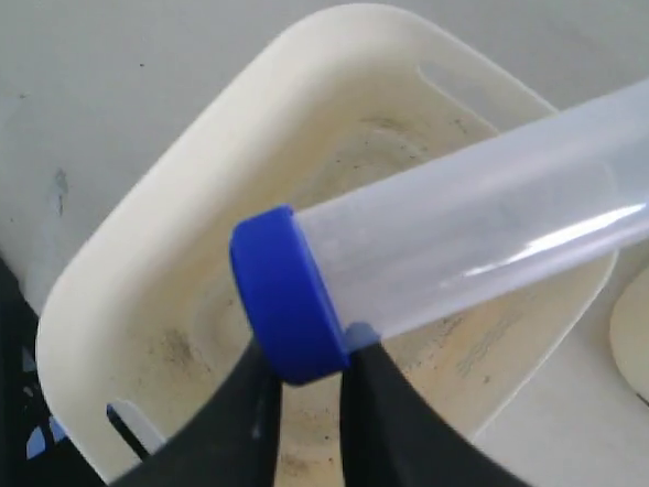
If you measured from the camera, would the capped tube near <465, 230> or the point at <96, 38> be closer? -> capped tube near <465, 230>
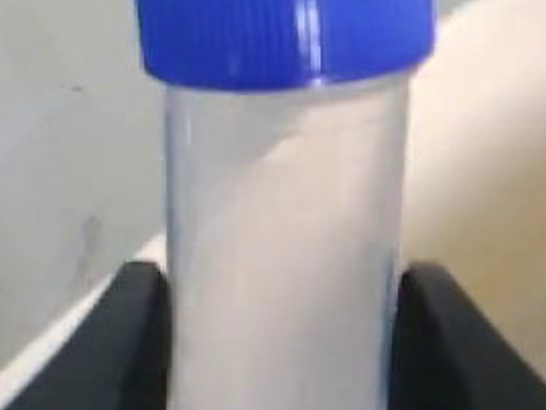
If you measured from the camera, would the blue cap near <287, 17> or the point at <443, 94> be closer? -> blue cap near <287, 17>
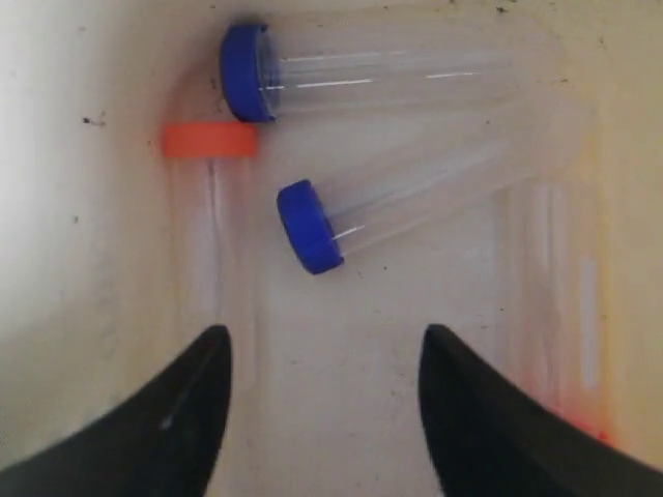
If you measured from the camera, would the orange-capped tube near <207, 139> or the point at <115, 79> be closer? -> point at <115, 79>
